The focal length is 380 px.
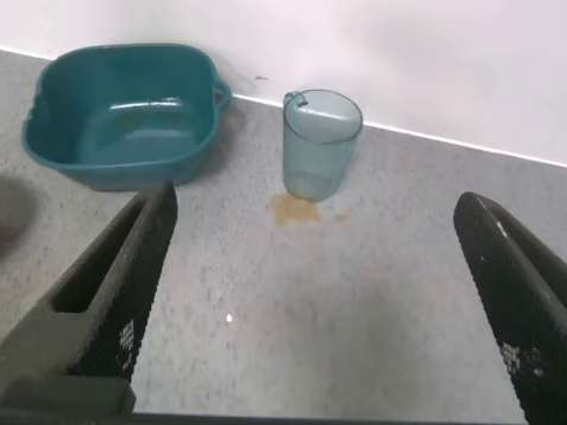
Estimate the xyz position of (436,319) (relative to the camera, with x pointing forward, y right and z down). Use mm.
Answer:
(395, 158, 111)

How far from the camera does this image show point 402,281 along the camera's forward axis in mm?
418

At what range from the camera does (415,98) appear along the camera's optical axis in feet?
1.685

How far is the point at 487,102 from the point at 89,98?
0.523 m

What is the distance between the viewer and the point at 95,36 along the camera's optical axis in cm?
55.8

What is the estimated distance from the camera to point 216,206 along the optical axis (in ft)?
1.510

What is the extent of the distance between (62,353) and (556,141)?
0.615 metres

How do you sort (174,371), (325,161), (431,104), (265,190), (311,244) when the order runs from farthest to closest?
(431,104) → (265,190) → (311,244) → (325,161) → (174,371)

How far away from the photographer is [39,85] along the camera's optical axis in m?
0.446

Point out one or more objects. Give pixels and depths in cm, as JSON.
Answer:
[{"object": "dark teal square basin", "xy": [125, 118], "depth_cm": 52.9}, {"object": "pale blue-grey ribbed cup", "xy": [319, 144], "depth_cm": 38.2}, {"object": "brown spill stain", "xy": [297, 211], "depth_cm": 46.3}]

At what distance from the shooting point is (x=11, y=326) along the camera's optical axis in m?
0.365

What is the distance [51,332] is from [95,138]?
49.9cm

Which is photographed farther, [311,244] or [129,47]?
[129,47]

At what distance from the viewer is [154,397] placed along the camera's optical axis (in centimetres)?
33.7

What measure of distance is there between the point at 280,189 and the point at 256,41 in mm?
200

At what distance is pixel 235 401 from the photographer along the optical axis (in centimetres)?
33.9

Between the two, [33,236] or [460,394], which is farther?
[33,236]

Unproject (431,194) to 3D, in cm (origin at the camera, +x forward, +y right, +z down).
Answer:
(49.2, 19.0, -2.3)
